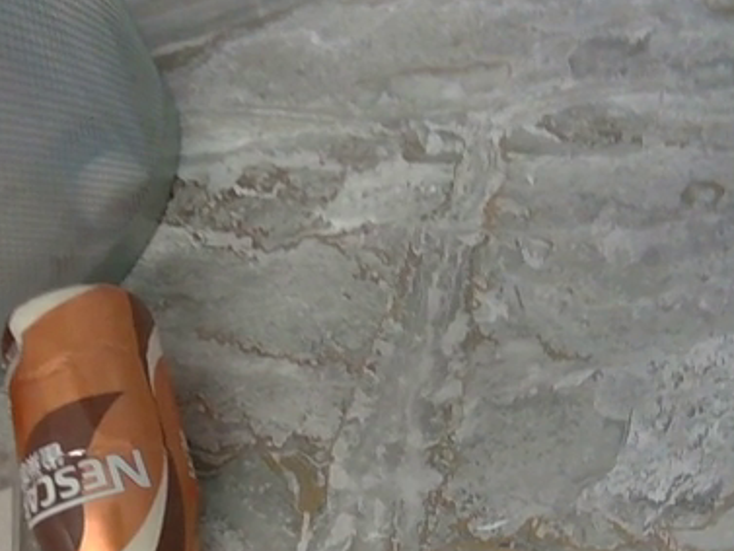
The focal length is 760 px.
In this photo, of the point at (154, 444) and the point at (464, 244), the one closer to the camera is the point at (154, 444).
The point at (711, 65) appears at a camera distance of 0.320 metres.
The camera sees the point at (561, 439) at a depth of 0.256 metres.
